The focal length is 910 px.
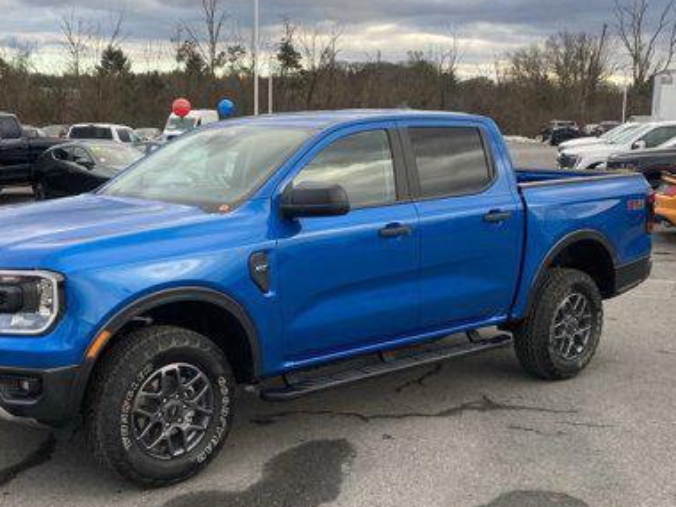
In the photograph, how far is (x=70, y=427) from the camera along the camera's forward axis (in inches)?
200

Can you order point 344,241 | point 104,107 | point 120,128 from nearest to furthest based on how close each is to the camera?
point 344,241, point 120,128, point 104,107

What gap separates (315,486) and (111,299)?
1360 mm

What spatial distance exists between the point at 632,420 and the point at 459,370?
1380mm

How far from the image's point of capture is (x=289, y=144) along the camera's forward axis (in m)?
5.10

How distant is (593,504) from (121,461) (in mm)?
2187

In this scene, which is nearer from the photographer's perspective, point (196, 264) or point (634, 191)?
point (196, 264)

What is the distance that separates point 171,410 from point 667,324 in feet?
18.3

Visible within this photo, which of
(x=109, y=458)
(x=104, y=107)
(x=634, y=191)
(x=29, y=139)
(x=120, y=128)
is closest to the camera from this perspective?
(x=109, y=458)

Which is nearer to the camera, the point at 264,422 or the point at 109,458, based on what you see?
the point at 109,458

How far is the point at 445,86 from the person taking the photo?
2579 inches

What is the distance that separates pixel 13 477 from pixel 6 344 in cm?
88

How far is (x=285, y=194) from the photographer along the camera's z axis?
15.2ft

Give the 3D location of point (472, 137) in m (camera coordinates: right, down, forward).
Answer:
(0.85, -0.74, 6.01)

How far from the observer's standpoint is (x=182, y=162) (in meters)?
5.57

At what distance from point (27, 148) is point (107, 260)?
1627cm

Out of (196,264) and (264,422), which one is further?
(264,422)

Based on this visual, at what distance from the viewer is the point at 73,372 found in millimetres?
3906

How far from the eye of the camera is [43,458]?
4.64 metres

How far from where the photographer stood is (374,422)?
5418mm

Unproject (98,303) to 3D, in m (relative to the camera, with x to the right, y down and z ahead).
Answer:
(-1.06, 0.22, 3.98)

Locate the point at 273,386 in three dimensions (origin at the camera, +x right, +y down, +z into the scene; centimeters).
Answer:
(-34, 70, 479)

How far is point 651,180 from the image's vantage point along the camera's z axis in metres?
16.7
